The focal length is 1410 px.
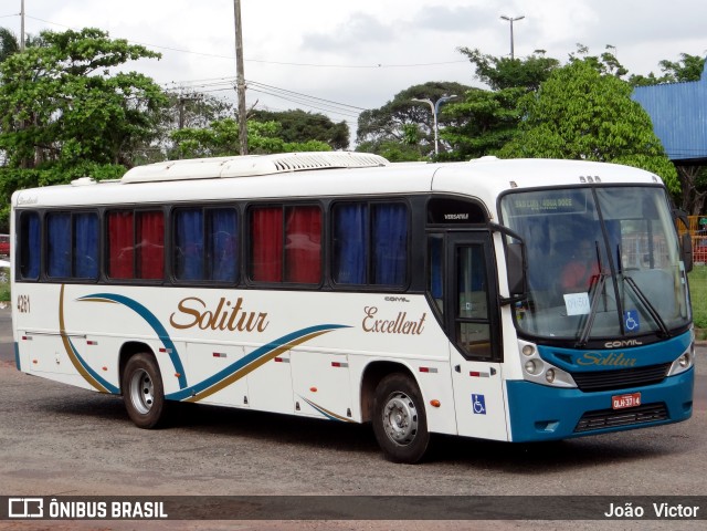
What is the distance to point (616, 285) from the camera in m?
12.5

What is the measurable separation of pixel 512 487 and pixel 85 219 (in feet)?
25.9

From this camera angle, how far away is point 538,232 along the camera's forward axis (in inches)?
488

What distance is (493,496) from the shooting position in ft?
36.6

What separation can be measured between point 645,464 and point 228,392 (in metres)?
4.85

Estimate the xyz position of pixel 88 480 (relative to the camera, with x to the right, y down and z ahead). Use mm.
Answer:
(-2317, 1881, 12375)

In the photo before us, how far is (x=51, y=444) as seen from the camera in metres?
14.9

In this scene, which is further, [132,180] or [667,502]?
[132,180]

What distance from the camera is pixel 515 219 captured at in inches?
486

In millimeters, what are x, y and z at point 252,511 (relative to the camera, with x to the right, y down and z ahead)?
(-763, 1855, 10664)

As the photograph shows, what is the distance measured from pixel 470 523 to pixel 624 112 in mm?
44558

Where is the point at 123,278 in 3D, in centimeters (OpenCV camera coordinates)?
(-274, 15, 1681)

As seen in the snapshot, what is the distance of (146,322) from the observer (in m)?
16.4

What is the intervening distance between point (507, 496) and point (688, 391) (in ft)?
8.97

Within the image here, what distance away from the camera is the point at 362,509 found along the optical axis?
35.0 feet

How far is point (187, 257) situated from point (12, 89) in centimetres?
3453

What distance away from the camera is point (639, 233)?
1298 centimetres

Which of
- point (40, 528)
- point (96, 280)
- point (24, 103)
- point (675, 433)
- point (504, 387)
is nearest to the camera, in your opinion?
point (40, 528)

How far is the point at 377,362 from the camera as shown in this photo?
1341 cm

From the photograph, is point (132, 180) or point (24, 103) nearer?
point (132, 180)

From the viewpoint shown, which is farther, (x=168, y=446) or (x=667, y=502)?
(x=168, y=446)

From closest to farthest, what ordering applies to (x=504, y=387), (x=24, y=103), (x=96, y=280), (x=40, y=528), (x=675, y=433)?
(x=40, y=528)
(x=504, y=387)
(x=675, y=433)
(x=96, y=280)
(x=24, y=103)

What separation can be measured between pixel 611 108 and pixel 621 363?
4153 centimetres
